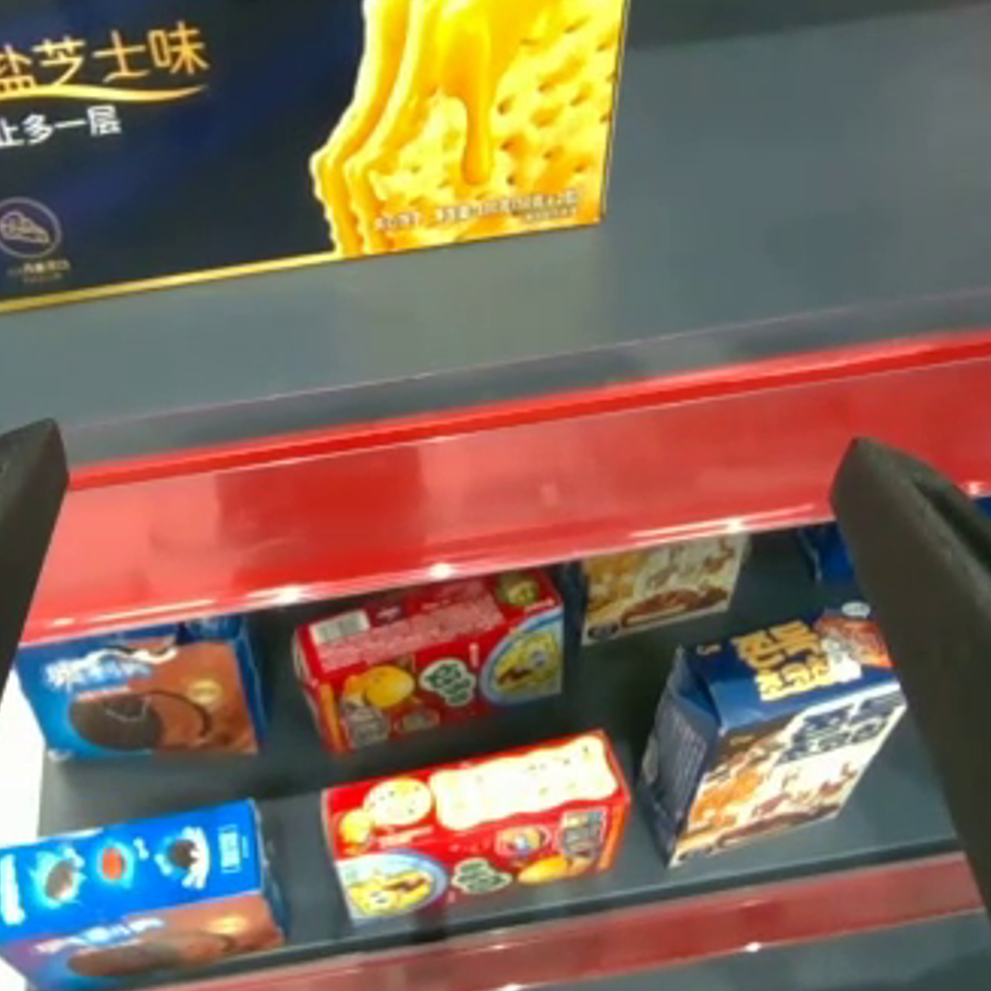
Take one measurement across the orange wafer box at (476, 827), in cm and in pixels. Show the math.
True size ≈ 12.9 cm
Endpoints: (334, 858), (627, 795)
Size in the image = √((627 - 334)² + (858 - 795)²) = 300 px
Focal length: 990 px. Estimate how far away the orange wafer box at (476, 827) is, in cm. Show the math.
Depth = focal length × true size / size in the image = 990 × 12.9 / 300 = 42.6 cm
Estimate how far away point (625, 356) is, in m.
0.196
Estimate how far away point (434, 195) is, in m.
0.212
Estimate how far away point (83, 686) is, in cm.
48.6
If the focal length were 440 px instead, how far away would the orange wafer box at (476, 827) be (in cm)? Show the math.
Depth = focal length × true size / size in the image = 440 × 12.9 / 300 = 18.9 cm
